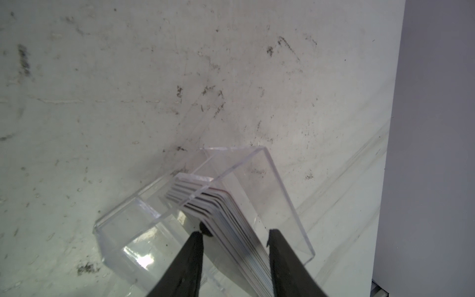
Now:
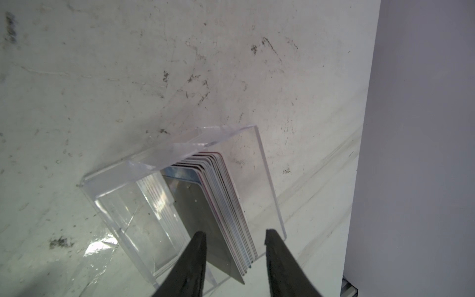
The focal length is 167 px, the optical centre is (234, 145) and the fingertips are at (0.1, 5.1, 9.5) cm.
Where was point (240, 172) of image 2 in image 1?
[262, 182]
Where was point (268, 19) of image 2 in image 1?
[284, 16]
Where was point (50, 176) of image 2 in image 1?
[73, 204]
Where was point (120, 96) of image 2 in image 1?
[135, 117]
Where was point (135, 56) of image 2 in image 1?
[147, 74]
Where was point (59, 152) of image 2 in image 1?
[80, 180]
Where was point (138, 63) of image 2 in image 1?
[151, 81]
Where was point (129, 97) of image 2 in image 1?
[144, 117]
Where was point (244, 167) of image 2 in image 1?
[266, 176]
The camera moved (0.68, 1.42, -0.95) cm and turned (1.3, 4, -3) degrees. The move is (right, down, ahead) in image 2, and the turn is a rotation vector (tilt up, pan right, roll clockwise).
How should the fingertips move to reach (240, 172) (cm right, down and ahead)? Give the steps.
In image 1: (262, 182)
Lens distortion: small
Corrected for the turn = (262, 182) rotated by (-1.3, -4, 3) degrees = (248, 187)
Disparity in y = 187 − 172 = 15 px
Pixels from centre = 187 − 145 = 42 px
Depth = (focal length × move down − pixels from centre × move ahead) / disparity = (167 × 1.42 − 42 × (-0.95)) / 15 = (237.14 − (-39.9)) / 15 = 277.04 / 15 = 18.5 cm
Right of the camera ≈ 0.7 cm
Down from the camera ≈ 2.8 cm
Offset = (right, down, depth) − fingertips = (0.7, 2.8, 18.5) − (0.1, 5.1, 9.5) = (0.6, -2.3, 9.0) cm
If I closed now, would that point be between the fingertips? no
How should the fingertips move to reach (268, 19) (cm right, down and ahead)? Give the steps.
In image 1: (284, 16)
Lens distortion: small
Corrected for the turn = (284, 16) rotated by (-1.3, -4, 3) degrees = (277, 27)
Disparity in x = 277 − 268 = 9 px, too small to triangulate
Depth ≈ 17.9 cm
Right of the camera ≈ 3.7 cm
Down from the camera ≈ -12.6 cm
Offset = (right, down, depth) − fingertips = (3.7, -12.6, 17.9) − (0.1, 5.1, 9.5) = (3.6, -17.7, 8.4) cm
If I closed now, would that point be between the fingertips? no
